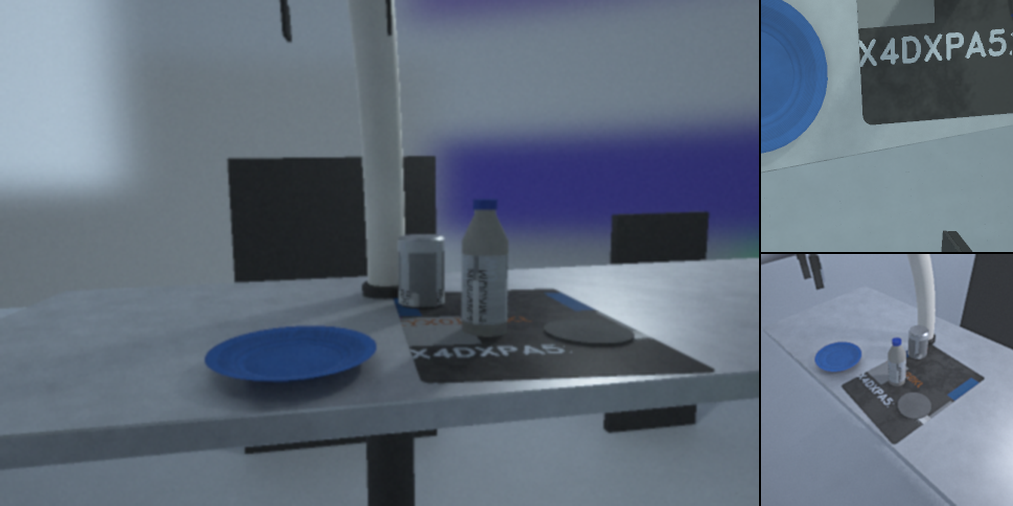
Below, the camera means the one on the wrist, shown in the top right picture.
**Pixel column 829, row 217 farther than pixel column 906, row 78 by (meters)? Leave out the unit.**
0.94

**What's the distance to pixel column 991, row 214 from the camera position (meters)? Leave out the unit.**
1.54

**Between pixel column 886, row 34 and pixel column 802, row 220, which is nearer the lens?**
pixel column 886, row 34

